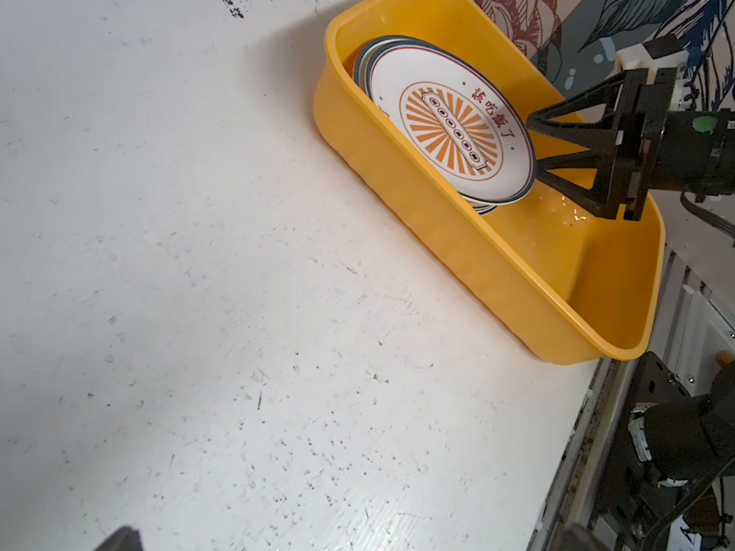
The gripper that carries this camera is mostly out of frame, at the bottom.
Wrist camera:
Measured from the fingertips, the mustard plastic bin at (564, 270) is 447 mm away.
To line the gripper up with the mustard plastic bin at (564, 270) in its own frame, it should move 240 mm right and 94 mm down.
